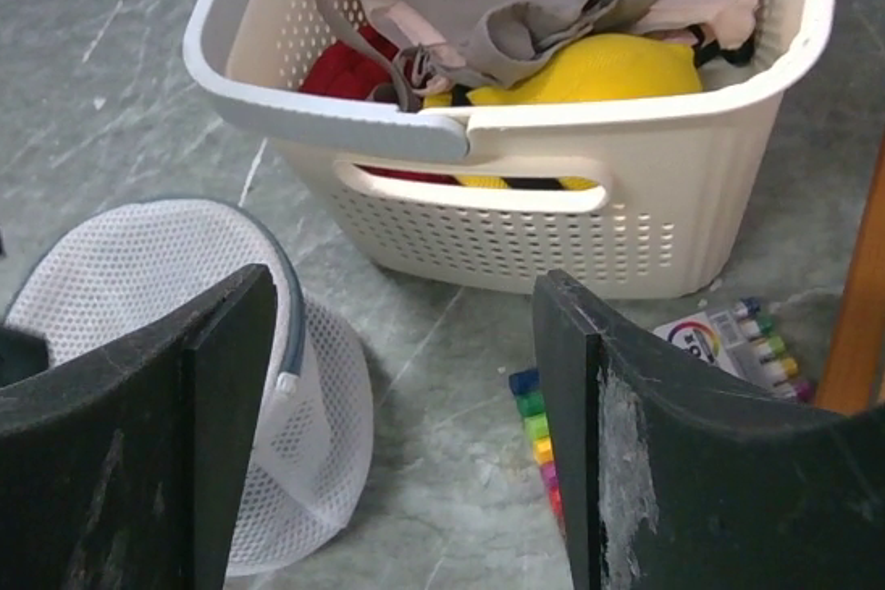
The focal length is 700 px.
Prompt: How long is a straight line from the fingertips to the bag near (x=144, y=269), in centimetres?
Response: About 23.3 centimetres

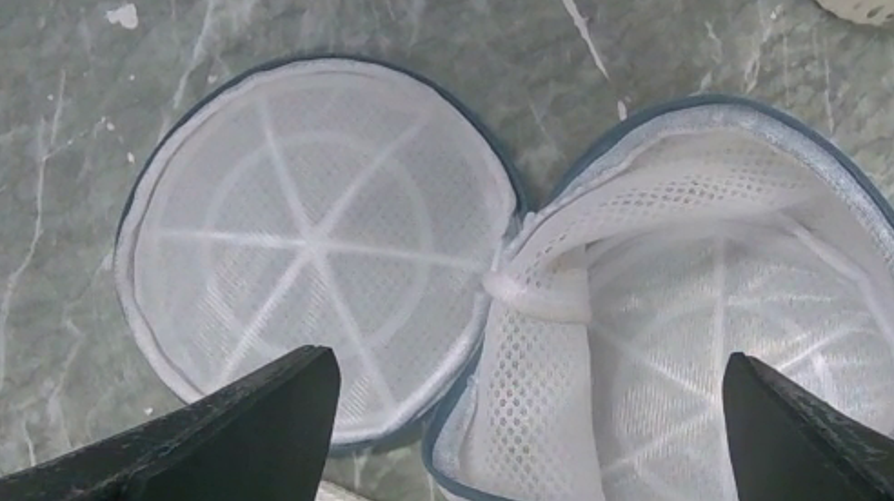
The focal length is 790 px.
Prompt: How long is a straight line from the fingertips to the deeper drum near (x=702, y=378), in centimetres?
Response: About 19.2 centimetres

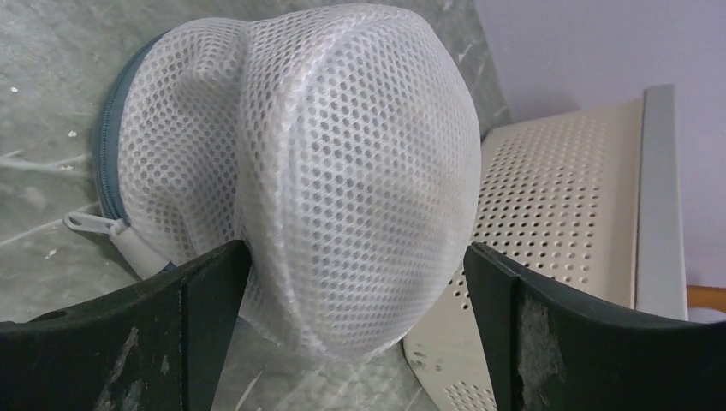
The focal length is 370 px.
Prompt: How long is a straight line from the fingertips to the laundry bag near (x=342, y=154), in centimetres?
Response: About 4.4 centimetres

